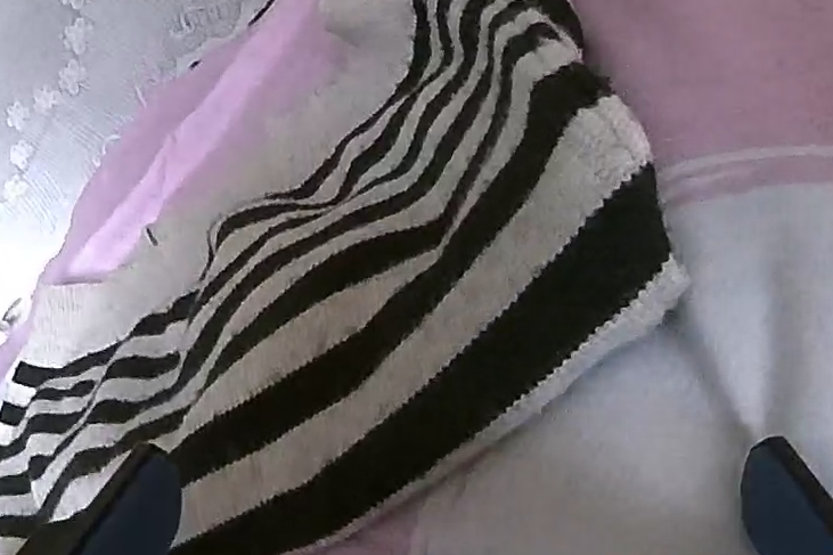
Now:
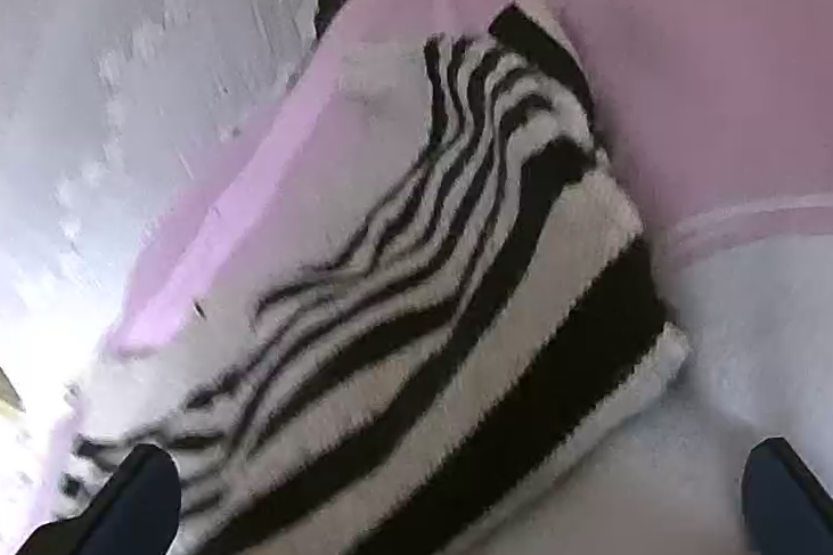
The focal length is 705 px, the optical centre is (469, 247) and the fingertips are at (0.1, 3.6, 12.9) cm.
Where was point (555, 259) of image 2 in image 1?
[566, 177]
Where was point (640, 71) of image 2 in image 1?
[636, 20]
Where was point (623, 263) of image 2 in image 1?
[635, 187]
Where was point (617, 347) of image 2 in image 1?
[622, 269]
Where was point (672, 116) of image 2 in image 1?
[669, 65]
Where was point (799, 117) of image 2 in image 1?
[798, 74]
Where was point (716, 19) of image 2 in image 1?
out of view
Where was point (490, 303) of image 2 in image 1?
[488, 221]
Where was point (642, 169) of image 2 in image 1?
[636, 112]
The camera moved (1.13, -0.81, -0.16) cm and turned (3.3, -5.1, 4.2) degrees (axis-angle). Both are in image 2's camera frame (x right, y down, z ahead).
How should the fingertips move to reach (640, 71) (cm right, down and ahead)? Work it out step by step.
Match in image 1: (636, 20)
Lens distortion: small
Corrected for the turn = (636, 20) rotated by (-3.3, 5.1, -4.2) degrees = (684, 45)
Parallax in x = 684 - 640 = 44 px
Pixels from centre = 684 - 469 = 215 px
Depth = (focal length * move right - pixels from centre * move ahead) / parallax = (705 * 1.13 - 215 * (-0.16)) / 44 = (796.65 - (-34.4)) / 44 = 831.05 / 44 = 18.9 cm
Right of the camera ~ 4.8 cm
Down from the camera ~ -4.9 cm
Offset = (right, down, depth) - fingertips = (4.8, -4.9, 18.9) - (0.1, 3.6, 12.9) = (4.7, -8.5, 6.0) cm
Would the fingertips close on that exact spot? no
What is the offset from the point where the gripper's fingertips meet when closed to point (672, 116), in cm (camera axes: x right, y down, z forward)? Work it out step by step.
Match in image 1: (669, 65)
Lens distortion: small
Corrected for the turn = (669, 65) rotated by (-3.3, 5.1, -4.2) degrees = (723, 87)
Parallax in x = 723 - 672 = 51 px
Pixels from centre = 723 - 469 = 254 px
Depth = (focal length * move right - pixels from centre * move ahead) / parallax = (705 * 1.13 - 254 * (-0.16)) / 51 = (796.65 - (-40.64)) / 51 = 837.29 / 51 = 16.4 cm
Right of the camera ~ 4.9 cm
Down from the camera ~ -3.2 cm
Offset = (right, down, depth) - fingertips = (4.9, -3.2, 16.4) - (0.1, 3.6, 12.9) = (4.8, -6.8, 3.5) cm
Would the fingertips close on that exact spot? no
